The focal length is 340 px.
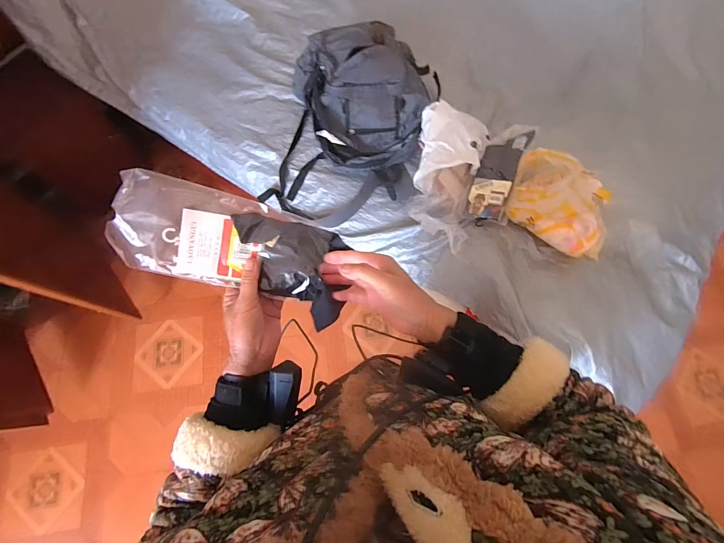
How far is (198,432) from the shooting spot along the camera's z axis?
36.8 centimetres

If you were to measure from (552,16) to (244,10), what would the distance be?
96.0cm

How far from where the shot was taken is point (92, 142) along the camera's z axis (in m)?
1.429

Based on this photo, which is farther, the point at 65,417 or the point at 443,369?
the point at 65,417

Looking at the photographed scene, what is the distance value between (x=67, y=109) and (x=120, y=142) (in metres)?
0.193

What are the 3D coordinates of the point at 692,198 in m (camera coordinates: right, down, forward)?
(0.778, -0.171, 0.811)

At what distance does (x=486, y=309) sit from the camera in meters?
0.783

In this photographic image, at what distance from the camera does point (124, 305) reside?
4.159 ft

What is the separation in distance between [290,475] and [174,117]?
109.3 cm

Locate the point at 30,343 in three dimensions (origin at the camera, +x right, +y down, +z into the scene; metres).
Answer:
(-1.234, 0.268, 1.282)

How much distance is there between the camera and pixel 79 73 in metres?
1.077

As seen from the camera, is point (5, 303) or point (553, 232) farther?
point (5, 303)

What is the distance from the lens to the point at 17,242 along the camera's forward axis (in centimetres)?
101.6

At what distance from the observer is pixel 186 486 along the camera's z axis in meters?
0.359

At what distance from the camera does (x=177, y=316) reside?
4.624ft

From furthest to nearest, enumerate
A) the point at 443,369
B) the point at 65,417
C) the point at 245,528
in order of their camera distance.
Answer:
the point at 65,417 → the point at 443,369 → the point at 245,528

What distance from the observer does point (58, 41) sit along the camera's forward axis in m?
1.043

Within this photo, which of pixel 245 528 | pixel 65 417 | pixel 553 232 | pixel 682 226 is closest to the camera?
pixel 245 528

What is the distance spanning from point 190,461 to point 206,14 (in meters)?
1.262

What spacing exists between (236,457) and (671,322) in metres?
0.947

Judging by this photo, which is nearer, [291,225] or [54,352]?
[291,225]

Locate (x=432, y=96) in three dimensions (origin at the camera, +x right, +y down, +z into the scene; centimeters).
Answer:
(19.4, -48.2, 95.0)

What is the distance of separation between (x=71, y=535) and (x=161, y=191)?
150.2cm
